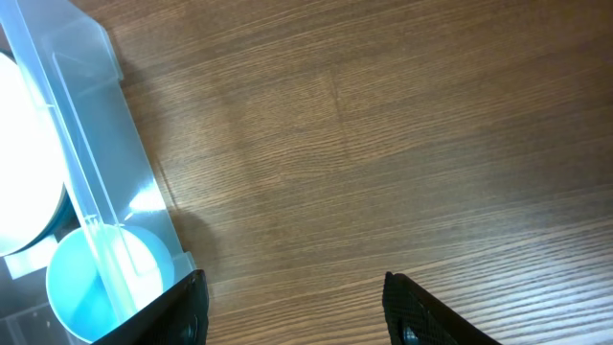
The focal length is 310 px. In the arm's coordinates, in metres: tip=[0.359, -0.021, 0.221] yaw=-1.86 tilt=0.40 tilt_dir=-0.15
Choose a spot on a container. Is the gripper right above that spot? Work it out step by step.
Container: pixel (58, 41)
Spot straight below the gripper: (317, 197)
Gap right in the picture ≈ -0.209 m
Gap up in the picture ≈ 0.134 m
Picture right, in the arm's axes = (cos(yaw), sin(yaw)) = (cos(-1.86), sin(-1.86)) = (-0.285, -0.958)
Picture up, in the arm's axes = (-sin(yaw), cos(yaw)) = (0.958, -0.285)
Move = gap right × picture right + gap up × picture up = -0.209 × (-0.285, -0.958) + 0.134 × (0.958, -0.285) = (0.188, 0.162) m
Target = tip + move = (0.359, -0.021) + (0.188, 0.162) = (0.547, 0.141) m
Distance to move = √(0.188² + 0.162²) = 0.248 m
Lined up (within 0.02 m)? 0.248 ≥ 0.02, so no
